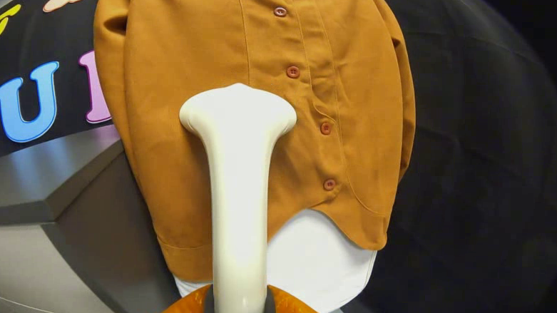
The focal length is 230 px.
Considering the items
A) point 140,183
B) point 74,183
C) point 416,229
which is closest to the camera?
point 74,183

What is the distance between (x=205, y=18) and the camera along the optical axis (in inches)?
8.69

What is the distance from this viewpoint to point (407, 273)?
24.80 inches

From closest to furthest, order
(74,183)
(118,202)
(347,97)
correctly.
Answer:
(74,183) < (118,202) < (347,97)

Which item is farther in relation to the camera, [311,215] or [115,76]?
[311,215]

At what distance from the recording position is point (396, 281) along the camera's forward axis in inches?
26.18

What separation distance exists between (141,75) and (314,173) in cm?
23.0

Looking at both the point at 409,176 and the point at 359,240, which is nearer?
the point at 359,240

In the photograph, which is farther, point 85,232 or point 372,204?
point 372,204

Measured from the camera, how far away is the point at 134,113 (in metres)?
0.205

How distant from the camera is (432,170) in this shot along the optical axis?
0.595 m

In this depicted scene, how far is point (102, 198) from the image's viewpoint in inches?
5.95

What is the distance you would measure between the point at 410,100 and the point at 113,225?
1.465 ft

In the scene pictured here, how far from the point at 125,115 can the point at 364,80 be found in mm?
309

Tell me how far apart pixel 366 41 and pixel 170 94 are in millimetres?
289

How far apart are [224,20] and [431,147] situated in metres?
0.652

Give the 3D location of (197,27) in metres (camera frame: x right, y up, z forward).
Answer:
(-0.083, 0.177, 0.220)

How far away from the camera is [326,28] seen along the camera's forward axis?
10.74 inches

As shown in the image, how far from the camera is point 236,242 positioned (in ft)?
0.386

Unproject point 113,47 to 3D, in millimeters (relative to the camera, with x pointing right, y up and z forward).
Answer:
(-172, 153, 186)

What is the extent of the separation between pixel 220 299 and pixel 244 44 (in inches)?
10.89

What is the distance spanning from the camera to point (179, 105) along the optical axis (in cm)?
22.5

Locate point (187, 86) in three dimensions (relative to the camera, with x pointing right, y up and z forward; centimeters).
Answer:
(-9.3, 8.9, 22.7)
